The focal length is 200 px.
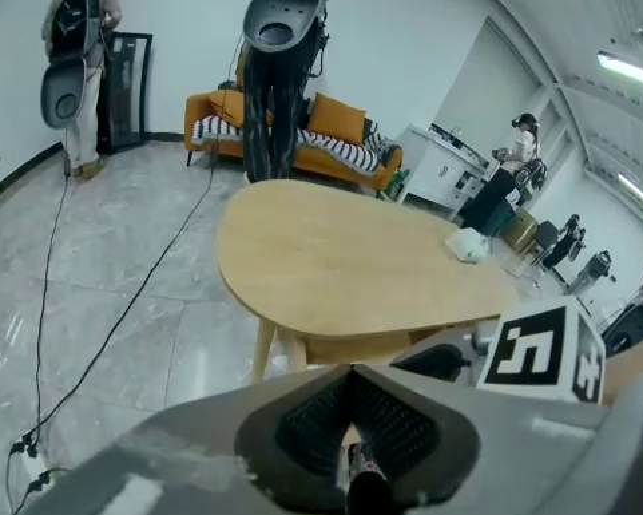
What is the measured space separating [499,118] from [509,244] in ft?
6.81

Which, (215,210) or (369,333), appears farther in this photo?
(215,210)

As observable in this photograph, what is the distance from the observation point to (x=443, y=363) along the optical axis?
0.561 feet

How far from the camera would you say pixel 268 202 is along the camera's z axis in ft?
1.57

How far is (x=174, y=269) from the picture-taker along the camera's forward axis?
780mm

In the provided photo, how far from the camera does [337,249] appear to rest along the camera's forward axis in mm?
429

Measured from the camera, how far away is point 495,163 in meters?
2.36

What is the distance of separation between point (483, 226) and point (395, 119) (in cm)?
182.8

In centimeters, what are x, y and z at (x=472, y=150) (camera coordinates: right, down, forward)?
(210.8, -155.4, 222.1)

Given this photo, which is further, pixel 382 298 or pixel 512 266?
pixel 512 266

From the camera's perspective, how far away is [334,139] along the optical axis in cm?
157.4

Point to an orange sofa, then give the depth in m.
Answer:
(337, 119), 1.601 m

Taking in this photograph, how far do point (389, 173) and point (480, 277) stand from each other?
132.4cm

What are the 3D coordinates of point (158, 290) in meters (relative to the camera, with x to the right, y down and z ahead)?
(-0.643, 0.127, 0.690)

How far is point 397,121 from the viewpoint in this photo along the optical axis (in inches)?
71.53

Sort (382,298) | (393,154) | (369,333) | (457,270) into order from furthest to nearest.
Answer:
(393,154)
(457,270)
(382,298)
(369,333)

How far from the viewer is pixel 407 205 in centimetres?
207.4

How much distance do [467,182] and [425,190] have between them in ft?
1.62
